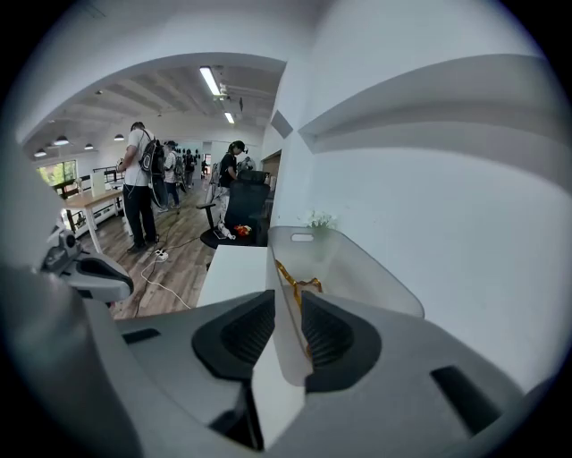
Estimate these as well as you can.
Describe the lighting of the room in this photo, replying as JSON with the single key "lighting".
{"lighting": "bright"}
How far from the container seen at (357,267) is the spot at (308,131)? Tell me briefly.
About 99.2 cm.
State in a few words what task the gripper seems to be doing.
Gripping the edge of a bin
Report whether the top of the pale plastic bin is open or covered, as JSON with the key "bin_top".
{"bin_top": "open"}
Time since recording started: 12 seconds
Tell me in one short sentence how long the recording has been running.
The recording has been running for 12 seconds.
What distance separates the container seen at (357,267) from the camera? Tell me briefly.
Maybe 35.1 cm.
